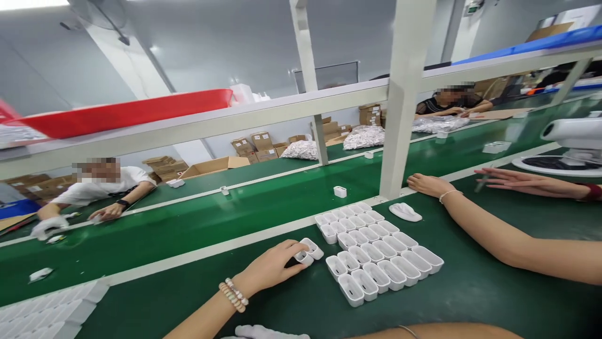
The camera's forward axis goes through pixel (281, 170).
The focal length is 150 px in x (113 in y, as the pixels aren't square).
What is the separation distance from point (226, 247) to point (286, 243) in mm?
219

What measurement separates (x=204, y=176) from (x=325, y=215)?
1054mm

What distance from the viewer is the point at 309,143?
1025 millimetres

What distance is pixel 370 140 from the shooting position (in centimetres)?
103.2

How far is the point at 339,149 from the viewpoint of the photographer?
1109mm

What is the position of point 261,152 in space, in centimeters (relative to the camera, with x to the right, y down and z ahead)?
(-43.7, -51.8, 325.0)

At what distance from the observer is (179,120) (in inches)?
11.06

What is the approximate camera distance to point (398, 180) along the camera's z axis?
17.93 inches

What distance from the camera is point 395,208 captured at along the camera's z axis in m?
0.43

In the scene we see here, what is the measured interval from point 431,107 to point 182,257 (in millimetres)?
2428

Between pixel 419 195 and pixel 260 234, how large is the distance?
1.775 feet

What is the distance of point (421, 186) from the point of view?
19.69 inches

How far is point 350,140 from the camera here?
3.595 feet

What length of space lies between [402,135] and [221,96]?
16.95 inches

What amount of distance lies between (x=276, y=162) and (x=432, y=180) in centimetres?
86.3

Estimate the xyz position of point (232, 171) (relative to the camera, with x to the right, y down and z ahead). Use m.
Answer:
(-0.383, 0.012, 1.163)

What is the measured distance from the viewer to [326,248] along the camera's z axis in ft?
1.26

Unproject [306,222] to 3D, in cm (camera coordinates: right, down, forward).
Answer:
(7.8, 21.7, 47.2)

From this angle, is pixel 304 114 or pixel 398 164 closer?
pixel 304 114
